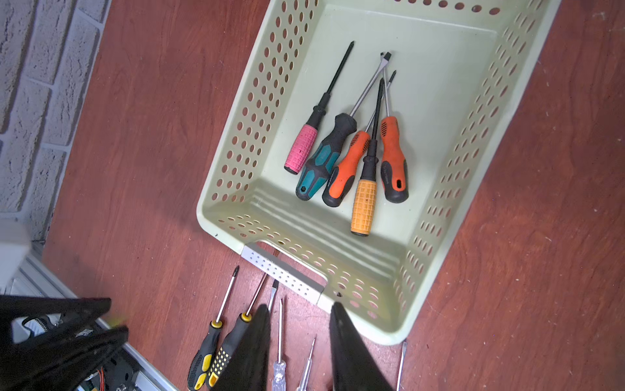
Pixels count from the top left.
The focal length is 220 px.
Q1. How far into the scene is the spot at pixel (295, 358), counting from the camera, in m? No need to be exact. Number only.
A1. 0.26

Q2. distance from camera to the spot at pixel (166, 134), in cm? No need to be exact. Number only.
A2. 35

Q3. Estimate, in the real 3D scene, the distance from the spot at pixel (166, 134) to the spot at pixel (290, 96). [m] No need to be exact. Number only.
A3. 0.22

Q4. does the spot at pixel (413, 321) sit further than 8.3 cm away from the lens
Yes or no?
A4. yes

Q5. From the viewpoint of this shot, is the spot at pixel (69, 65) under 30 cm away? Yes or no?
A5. no

